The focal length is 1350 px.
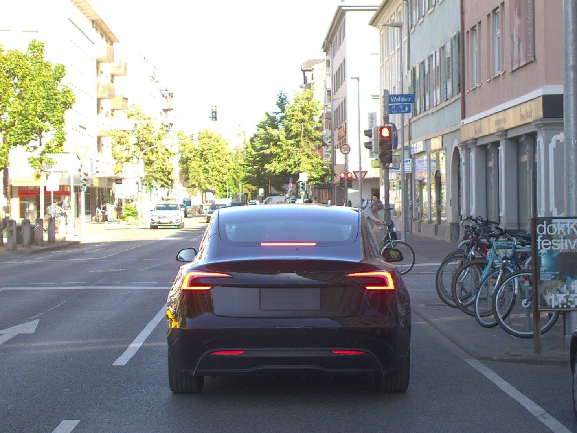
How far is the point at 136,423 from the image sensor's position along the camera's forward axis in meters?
9.14

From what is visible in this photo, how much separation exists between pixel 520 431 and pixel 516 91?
28568 millimetres

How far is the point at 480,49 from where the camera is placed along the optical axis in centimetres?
4295

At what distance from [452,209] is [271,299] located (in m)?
43.6

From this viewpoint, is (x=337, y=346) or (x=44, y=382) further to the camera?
(x=44, y=382)

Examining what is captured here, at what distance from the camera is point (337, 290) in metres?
9.48

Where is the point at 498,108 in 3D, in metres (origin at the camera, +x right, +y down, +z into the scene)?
(6.14, -3.12, 39.29)

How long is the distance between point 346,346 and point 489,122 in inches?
1244

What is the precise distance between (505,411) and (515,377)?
68.4 inches

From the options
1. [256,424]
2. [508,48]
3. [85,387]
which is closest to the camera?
[256,424]

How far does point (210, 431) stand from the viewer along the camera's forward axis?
8.77m

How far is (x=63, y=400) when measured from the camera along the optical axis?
10110mm

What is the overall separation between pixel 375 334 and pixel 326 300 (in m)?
0.41

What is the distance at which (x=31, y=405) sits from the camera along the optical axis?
9.83 metres

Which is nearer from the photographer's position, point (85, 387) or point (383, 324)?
point (383, 324)

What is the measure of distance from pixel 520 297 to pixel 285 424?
672cm

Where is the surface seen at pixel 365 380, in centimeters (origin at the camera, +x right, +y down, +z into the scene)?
(56, 117, 970)

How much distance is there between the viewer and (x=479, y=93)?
141 ft

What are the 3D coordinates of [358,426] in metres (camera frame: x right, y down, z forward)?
(0.47, 1.40, 9.03)

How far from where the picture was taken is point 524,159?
36290 mm

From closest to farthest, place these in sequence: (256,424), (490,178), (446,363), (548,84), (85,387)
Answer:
(256,424) < (85,387) < (446,363) < (548,84) < (490,178)

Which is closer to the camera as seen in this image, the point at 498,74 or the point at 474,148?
the point at 498,74

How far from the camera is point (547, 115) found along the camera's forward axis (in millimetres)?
31982
